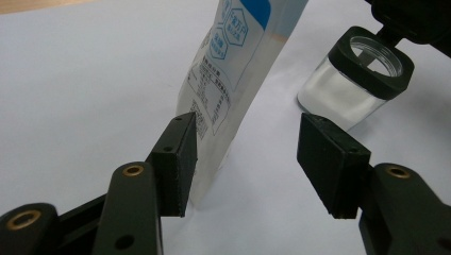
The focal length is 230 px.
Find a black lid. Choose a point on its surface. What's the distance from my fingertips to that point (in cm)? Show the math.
Where the fingertips would meet: at (246, 131), depth ≈ 11.2 cm
Black lid: at (384, 87), depth ≈ 19.8 cm
Forward = object depth - fingertip depth = 19.8 - 11.2 = 8.6 cm
Right of the fingertips ≈ 12.8 cm
Down from the fingertips ≈ -3.7 cm
Straight-line distance = √(forward² + right² + down²) = √(8.6² + 12.8² + (-3.7)²) = 15.9 cm
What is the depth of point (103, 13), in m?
0.279
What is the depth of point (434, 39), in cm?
22.6
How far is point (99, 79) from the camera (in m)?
0.224
